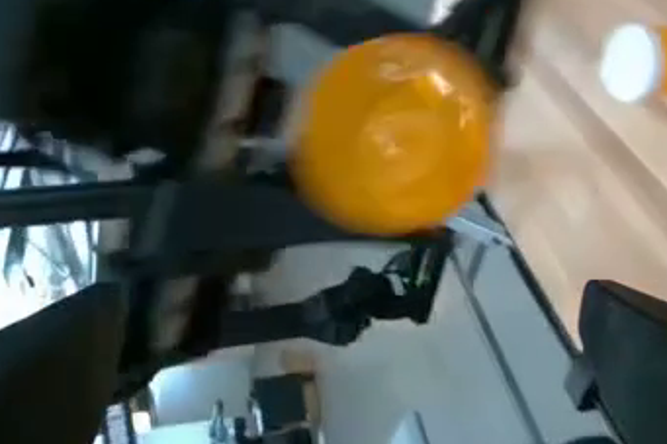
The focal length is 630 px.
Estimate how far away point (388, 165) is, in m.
0.129
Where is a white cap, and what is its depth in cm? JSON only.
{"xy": [630, 69], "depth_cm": 36.6}
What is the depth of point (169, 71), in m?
0.187
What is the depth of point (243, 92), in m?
0.200
